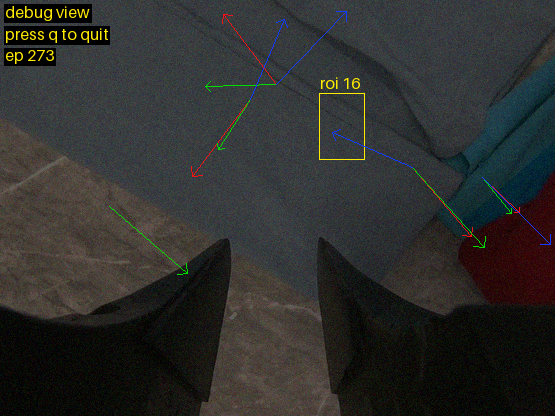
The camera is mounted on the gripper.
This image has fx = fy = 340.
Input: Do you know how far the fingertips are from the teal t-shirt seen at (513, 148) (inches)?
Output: 5.9 inches.
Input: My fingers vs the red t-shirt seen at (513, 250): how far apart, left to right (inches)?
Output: 4.4 inches to the right.
